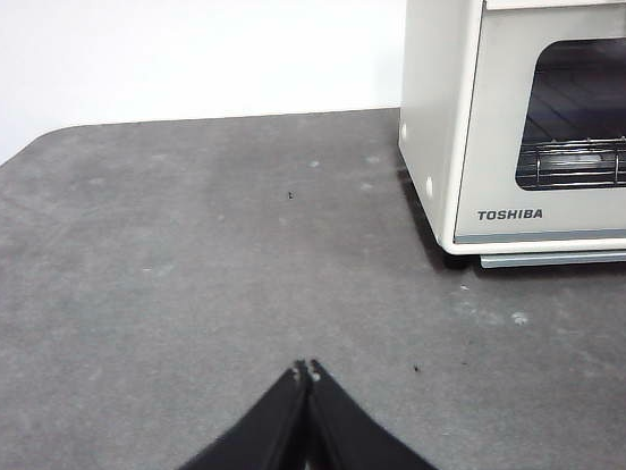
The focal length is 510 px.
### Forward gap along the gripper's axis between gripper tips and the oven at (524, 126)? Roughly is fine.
Approx. 8 inches.

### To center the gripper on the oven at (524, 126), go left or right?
Going by the photo, right.

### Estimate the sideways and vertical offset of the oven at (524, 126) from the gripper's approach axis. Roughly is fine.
Move the gripper 5 inches to the right and 2 inches up.

